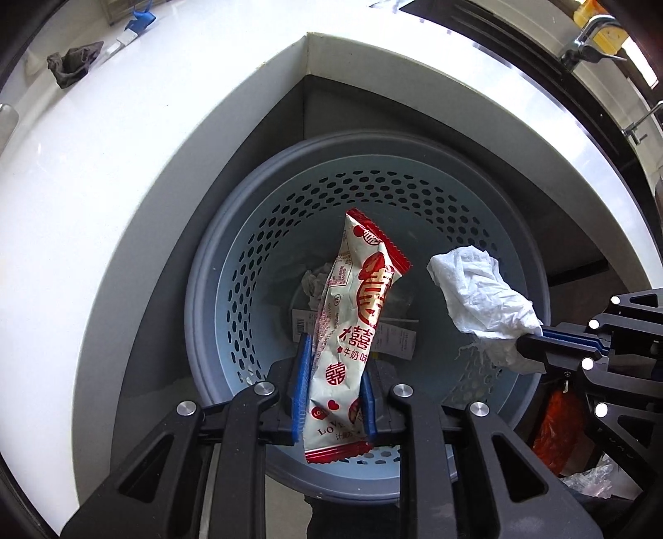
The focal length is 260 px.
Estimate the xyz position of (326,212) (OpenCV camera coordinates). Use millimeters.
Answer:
(-5, -63, 241)

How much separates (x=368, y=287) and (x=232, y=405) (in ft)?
0.236

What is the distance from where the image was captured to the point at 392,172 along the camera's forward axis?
19.3 centimetres

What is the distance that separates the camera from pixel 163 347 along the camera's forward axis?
0.439ft

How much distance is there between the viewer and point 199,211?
130 mm

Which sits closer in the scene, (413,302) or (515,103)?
(515,103)

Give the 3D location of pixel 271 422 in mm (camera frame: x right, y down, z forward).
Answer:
(-18, 45, 68)

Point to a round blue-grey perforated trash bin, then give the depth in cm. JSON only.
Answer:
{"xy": [232, 231], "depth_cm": 14.8}

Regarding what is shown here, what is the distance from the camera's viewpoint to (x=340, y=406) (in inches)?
3.45

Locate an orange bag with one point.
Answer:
(555, 431)

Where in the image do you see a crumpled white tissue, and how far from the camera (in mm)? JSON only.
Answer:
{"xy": [480, 290], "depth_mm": 119}

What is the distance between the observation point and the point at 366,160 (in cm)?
17.8

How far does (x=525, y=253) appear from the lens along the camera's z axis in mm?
162

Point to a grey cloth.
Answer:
(74, 62)

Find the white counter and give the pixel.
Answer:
[124, 165]

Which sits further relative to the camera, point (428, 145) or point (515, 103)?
point (428, 145)

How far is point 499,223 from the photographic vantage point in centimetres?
17.4

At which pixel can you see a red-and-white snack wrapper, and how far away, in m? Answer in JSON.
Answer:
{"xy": [365, 282], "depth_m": 0.112}

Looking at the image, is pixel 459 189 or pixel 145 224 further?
pixel 459 189

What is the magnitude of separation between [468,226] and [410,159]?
0.086 metres

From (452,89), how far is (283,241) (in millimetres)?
189

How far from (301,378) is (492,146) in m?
0.178

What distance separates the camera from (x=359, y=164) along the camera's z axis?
0.182 meters
